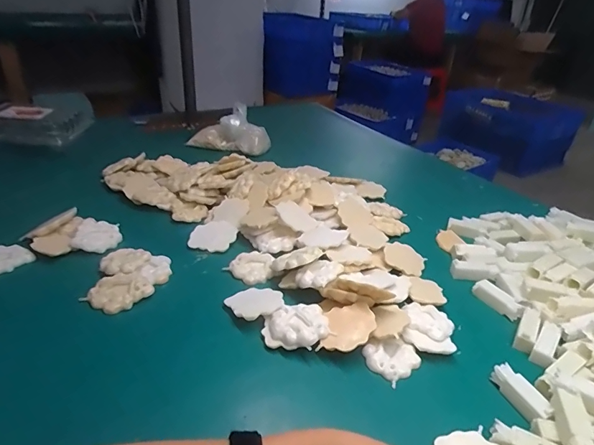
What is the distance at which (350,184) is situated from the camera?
79.4cm

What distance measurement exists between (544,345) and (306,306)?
259 millimetres

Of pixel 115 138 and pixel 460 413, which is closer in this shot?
pixel 460 413

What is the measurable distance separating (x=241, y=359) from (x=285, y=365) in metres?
0.048

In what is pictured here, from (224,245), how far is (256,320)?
6.45 inches

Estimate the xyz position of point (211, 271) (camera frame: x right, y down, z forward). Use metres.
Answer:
(-0.111, 0.064, 0.551)

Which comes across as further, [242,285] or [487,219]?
[487,219]

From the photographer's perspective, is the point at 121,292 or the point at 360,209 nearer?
the point at 121,292

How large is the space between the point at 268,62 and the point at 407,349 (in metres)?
2.490

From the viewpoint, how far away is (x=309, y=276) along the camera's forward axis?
1.637ft

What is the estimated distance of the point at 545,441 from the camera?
13.58 inches

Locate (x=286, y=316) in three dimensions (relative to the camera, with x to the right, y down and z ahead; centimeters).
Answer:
(-1.1, 10.2, 45.8)

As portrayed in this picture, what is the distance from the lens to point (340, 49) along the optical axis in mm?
2658

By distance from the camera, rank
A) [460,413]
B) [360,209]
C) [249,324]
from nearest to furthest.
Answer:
[460,413] < [249,324] < [360,209]

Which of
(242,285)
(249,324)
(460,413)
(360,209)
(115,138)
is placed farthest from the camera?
(115,138)

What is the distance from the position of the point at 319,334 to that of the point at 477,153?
2.449m

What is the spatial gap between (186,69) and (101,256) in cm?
61.8

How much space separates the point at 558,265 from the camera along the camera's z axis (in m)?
0.545

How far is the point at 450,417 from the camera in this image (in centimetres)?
38.3

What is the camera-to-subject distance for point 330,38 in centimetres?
260.9

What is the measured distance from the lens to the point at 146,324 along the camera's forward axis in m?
0.480

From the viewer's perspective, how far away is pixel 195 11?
1.702 meters

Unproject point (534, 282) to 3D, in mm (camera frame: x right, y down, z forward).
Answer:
(295, 75, 514)
